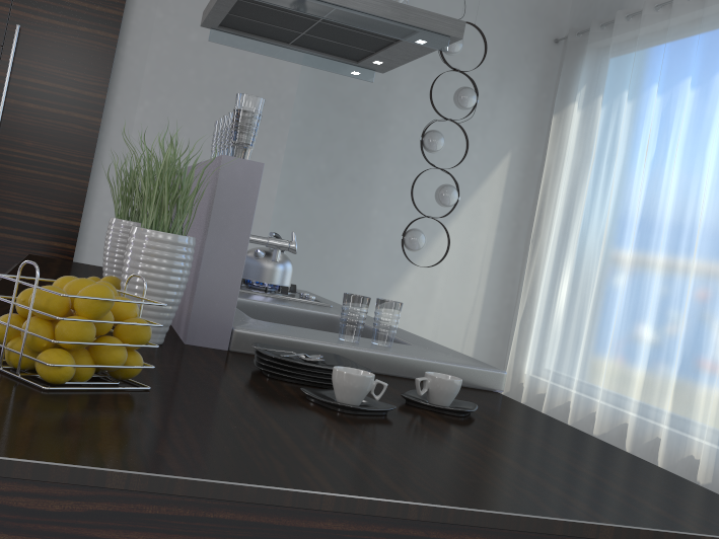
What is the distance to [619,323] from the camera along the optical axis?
5.52m

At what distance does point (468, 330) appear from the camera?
6.95 meters

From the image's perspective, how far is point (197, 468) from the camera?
1.05m

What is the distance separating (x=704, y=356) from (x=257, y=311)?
2.77 meters

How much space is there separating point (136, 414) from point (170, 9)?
447 cm

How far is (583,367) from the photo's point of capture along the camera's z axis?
580 cm

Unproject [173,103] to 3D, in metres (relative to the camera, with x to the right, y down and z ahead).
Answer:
(-1.11, -0.99, 5.34)

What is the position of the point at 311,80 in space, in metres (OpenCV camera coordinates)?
(-0.34, -1.37, 6.45)

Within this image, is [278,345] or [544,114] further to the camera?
[544,114]

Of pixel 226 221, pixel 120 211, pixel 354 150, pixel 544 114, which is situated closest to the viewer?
pixel 226 221

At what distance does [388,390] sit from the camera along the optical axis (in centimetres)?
197

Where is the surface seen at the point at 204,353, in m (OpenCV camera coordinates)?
(-0.34, 0.18, 1.99)

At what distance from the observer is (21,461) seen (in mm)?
951

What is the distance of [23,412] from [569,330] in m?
5.26

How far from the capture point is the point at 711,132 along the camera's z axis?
5.08m

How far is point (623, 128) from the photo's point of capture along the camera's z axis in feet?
19.2

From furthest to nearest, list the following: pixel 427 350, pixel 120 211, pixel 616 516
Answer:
pixel 120 211, pixel 427 350, pixel 616 516

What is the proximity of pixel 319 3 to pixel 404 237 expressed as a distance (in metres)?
2.87

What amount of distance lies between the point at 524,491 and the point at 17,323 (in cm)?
80

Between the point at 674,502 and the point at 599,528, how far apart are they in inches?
11.1

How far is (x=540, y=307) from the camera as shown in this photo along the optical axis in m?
6.44

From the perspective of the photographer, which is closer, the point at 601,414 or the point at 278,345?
the point at 278,345

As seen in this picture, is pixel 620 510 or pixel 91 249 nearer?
pixel 620 510
